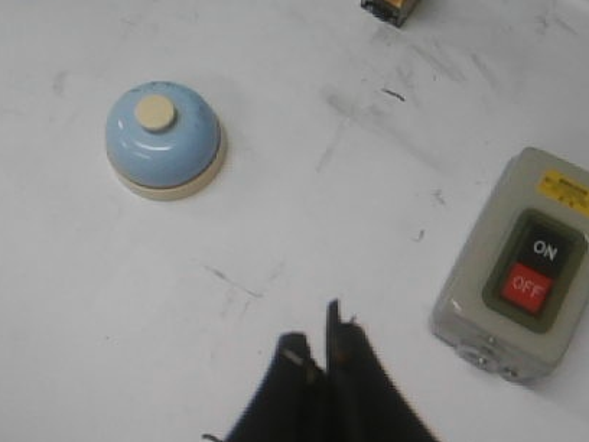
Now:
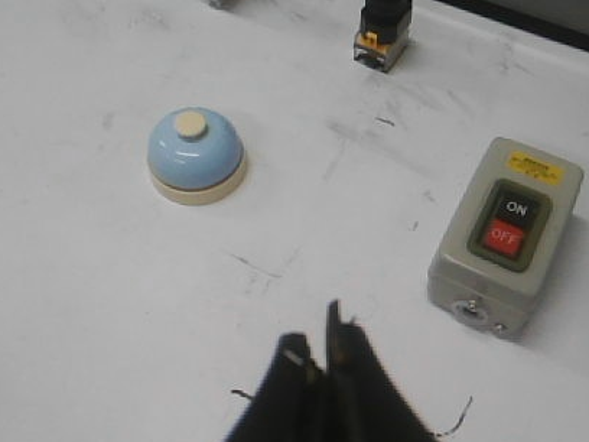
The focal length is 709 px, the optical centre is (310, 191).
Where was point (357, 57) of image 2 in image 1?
[364, 3]
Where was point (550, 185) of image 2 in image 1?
[587, 218]
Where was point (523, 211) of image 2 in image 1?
[552, 254]
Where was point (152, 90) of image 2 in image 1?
[113, 40]
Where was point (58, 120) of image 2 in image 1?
[0, 79]
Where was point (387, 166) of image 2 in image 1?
[393, 155]
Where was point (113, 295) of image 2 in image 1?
[68, 314]
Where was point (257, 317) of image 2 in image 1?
[234, 346]
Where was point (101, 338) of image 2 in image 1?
[55, 369]
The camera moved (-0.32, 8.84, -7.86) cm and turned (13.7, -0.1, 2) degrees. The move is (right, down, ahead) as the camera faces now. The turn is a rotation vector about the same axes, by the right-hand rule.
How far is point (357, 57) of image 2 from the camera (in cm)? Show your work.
Same point in image 1: (364, 3)
Lens distortion: small
Corrected for the turn = (364, 3) rotated by (-13.7, 0.1, -2) degrees = (360, 175)
Shift in y = 175 - 57 = 118 px
Pixels from centre = 175 - 191 = -16 px
Depth = (focal length × move down - pixels from centre × move ahead) / shift = (709 × 8.84 - (-16) × (-7.86)) / 118 = (6267.56 - 125.76) / 118 = 6141.8 / 118 = 52.0 cm
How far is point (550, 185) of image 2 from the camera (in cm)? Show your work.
Same point in image 1: (587, 218)
Lens distortion: small
Corrected for the turn = (587, 218) rotated by (-13.7, 0.1, -2) degrees = (603, 382)
Shift in y = 382 - 185 = 197 px
Pixels from centre = 382 - 191 = 191 px
Depth = (focal length × move down - pixels from centre × move ahead) / shift = (709 × 8.84 - 191 × (-7.86)) / 197 = (6267.56 - (-1501.26)) / 197 = 7768.82 / 197 = 39.4 cm
